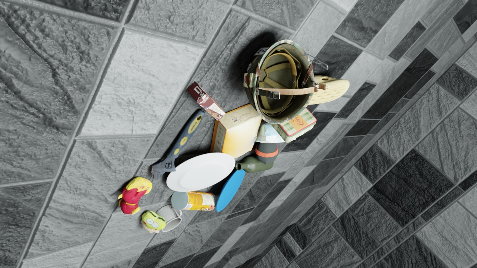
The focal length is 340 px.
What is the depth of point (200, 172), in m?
1.153
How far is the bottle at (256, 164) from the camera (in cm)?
143.5
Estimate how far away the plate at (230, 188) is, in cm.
146.5
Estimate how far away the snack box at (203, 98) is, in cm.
93.0
